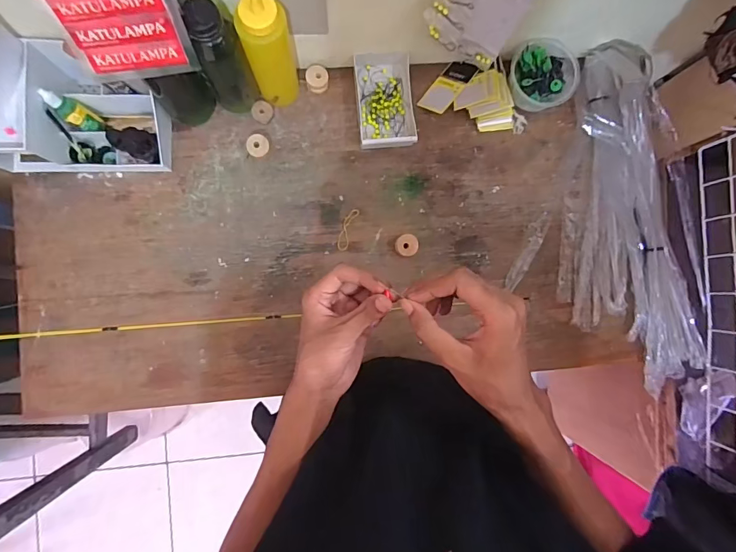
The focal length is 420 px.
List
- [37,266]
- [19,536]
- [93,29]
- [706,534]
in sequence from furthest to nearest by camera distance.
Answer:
[19,536] → [37,266] → [706,534] → [93,29]

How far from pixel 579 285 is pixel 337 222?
0.39 metres

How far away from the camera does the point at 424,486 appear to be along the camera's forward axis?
33.3 cm

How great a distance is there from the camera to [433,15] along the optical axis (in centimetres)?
51.4

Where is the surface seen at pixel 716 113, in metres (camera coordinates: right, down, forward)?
(0.551, -0.256, 0.663)

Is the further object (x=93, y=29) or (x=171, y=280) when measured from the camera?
(x=171, y=280)

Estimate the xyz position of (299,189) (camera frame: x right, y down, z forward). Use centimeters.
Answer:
(-10.5, -13.2, 64.5)

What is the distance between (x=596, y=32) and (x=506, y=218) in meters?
0.29

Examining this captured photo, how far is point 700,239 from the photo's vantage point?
68.3 cm

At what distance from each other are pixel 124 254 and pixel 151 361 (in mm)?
164

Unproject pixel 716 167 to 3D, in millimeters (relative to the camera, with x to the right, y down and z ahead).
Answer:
(536, -167, 647)

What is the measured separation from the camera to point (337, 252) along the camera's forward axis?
64.3cm

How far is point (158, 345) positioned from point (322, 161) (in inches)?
14.55

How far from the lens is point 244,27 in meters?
0.47

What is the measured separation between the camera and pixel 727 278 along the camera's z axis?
2.097ft

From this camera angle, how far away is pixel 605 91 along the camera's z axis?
2.098 feet

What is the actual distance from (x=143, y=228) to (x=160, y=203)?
45 mm

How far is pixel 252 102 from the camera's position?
62.4 cm

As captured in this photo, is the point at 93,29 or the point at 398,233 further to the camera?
the point at 398,233

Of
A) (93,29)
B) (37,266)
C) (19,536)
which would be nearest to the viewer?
(93,29)

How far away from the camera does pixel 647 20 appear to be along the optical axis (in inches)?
22.89

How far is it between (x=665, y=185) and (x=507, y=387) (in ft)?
2.00

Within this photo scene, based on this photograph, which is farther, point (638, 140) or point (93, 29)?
point (638, 140)
